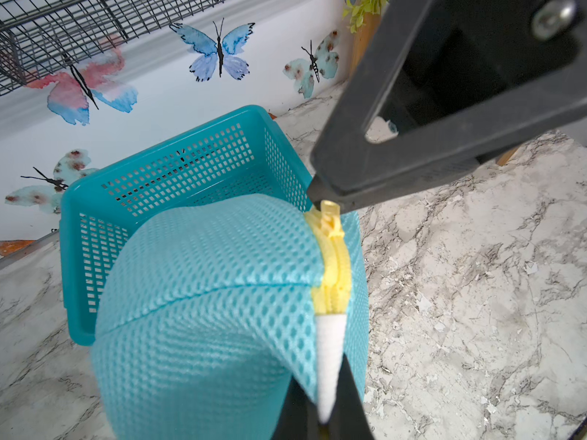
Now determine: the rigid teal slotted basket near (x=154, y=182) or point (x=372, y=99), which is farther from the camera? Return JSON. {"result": "rigid teal slotted basket near (x=154, y=182)"}
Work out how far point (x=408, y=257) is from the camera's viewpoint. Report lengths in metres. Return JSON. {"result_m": 0.401}
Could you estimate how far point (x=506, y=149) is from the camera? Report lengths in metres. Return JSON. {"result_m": 0.058}
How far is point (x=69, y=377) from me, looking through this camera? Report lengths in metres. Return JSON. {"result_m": 0.409}
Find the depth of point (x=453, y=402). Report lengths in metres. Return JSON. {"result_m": 0.308}
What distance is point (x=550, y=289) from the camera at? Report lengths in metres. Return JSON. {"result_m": 0.342}
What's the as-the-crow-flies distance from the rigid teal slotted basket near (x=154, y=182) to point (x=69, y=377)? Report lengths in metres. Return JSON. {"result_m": 0.309}
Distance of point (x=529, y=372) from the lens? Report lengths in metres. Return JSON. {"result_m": 0.305}
